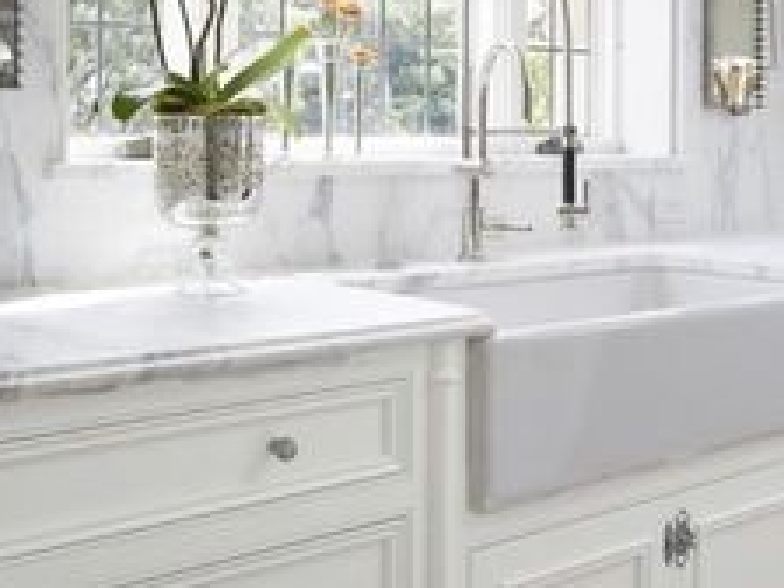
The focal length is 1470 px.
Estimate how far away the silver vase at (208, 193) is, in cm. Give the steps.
Opposite edges: (211, 117), (211, 293)
Actual size ≈ 24.1 cm
Size in the image = 293 − 117 = 176 px
Depth = focal length × actual size / size in the image = 1470 × 24.1 / 176 = 201.3 cm
